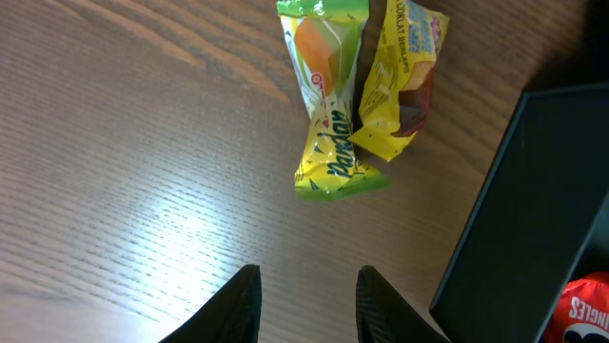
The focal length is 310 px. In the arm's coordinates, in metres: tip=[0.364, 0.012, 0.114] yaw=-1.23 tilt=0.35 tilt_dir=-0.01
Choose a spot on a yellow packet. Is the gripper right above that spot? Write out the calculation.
Yellow packet: at (396, 96)
Spot straight below the gripper: (283, 197)
Gap right in the picture: about 0.065 m
Gap up in the picture: about 0.066 m
Picture right, in the arm's axes = (cos(yaw), sin(yaw)) = (cos(-1.23), sin(-1.23)) = (0.334, -0.942)
Picture up, in the arm's axes = (-sin(yaw), cos(yaw)) = (0.942, 0.334)
Move = gap right * picture right + gap up * picture up = 0.065 * (0.334, -0.942) + 0.066 * (0.942, 0.334) = (0.084, -0.039) m
Target = tip + move = (0.364, 0.012) + (0.084, -0.039) = (0.448, -0.027) m
Length of the move = sqrt(0.084^2 + (-0.039)^2) = 0.093 m
Lined up (within 0.02 m)? 0.093 >= 0.02, so no
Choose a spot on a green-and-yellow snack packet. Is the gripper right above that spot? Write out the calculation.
Green-and-yellow snack packet: at (322, 23)
Spot straight below the gripper: (283, 197)
Gap right in the picture: about 0.022 m
Gap up in the picture: about 0.110 m
Picture right, in the arm's axes = (cos(yaw), sin(yaw)) = (cos(-1.23), sin(-1.23)) = (0.334, -0.942)
Picture up, in the arm's axes = (-sin(yaw), cos(yaw)) = (0.942, 0.334)
Move = gap right * picture right + gap up * picture up = 0.022 * (0.334, -0.942) + 0.110 * (0.942, 0.334) = (0.111, 0.016) m
Target = tip + move = (0.364, 0.012) + (0.111, 0.016) = (0.475, 0.028) m
Length of the move = sqrt(0.111^2 + 0.016^2) = 0.112 m
Lined up (within 0.02 m)? 0.112 >= 0.02, so no
